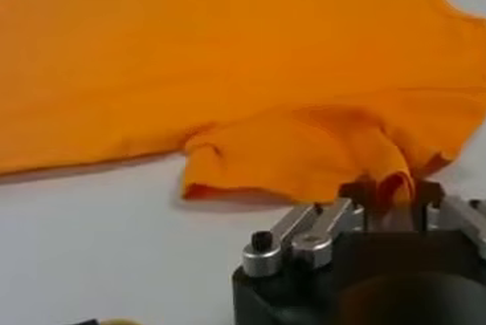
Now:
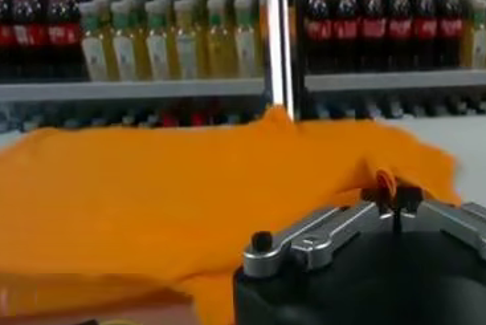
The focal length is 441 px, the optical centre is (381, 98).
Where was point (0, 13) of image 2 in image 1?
out of view
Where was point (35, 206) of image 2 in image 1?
[29, 29]
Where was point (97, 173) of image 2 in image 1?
[85, 1]
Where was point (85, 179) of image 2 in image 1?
[74, 7]
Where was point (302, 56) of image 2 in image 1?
out of view
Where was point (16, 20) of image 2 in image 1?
out of view
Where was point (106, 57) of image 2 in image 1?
out of view
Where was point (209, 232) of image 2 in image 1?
[207, 40]
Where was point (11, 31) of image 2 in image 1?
out of view
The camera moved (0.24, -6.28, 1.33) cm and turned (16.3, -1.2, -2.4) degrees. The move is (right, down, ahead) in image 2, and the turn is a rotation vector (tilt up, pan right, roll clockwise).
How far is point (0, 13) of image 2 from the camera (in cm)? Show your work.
Match in image 1: out of view, so can't triangulate
Depth ≈ 101.7 cm
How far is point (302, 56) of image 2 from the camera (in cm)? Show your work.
Match in image 1: out of view, so can't triangulate
Depth ≈ 111.2 cm
